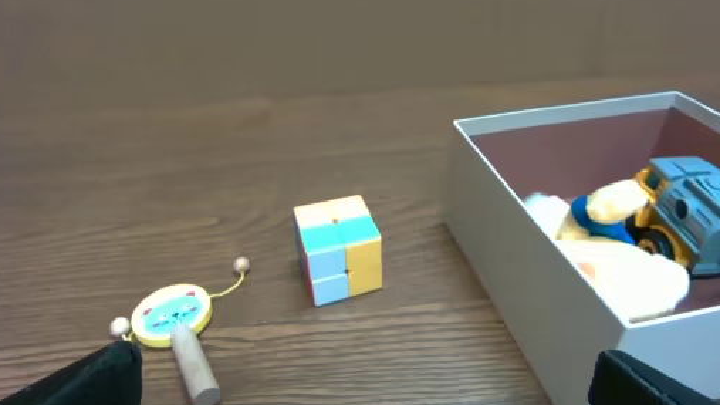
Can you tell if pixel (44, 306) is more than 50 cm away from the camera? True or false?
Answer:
false
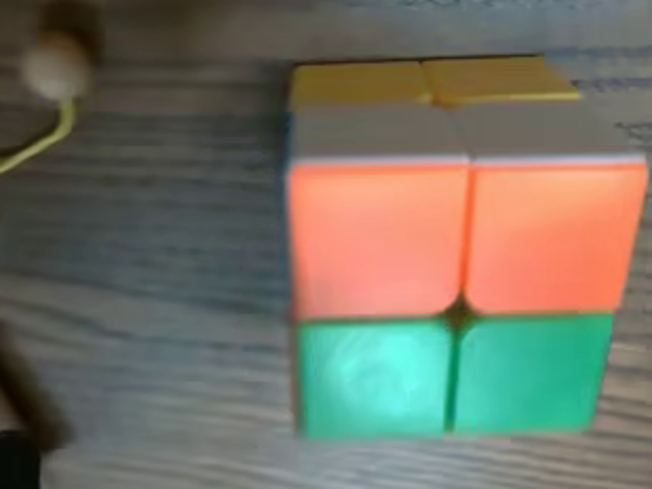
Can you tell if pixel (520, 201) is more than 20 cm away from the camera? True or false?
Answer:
false
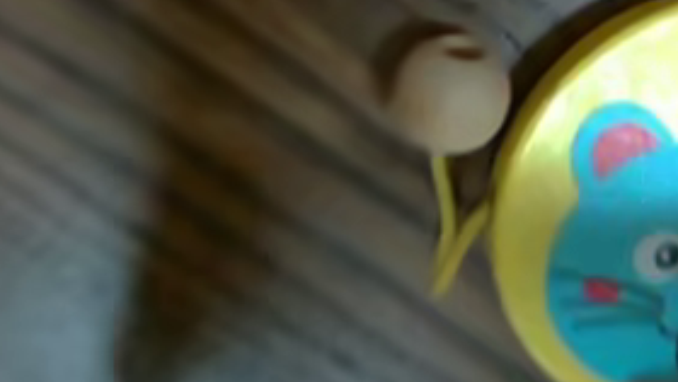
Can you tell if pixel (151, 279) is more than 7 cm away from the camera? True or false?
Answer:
true
